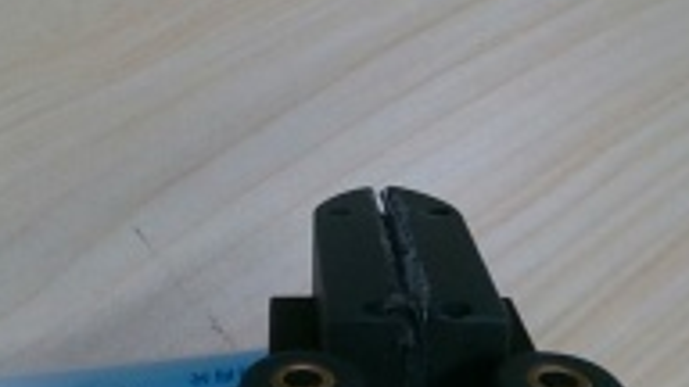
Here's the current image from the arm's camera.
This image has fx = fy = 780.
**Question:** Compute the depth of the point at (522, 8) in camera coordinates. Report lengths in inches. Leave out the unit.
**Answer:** 8.5

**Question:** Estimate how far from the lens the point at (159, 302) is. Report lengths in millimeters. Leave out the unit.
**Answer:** 157

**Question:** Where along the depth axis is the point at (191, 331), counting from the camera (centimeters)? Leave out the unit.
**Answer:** 15.5

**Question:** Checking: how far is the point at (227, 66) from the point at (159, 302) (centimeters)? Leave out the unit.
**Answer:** 6.3

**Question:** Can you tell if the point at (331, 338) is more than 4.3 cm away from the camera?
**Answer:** Yep.

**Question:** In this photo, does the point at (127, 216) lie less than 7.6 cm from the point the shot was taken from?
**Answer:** Nope.

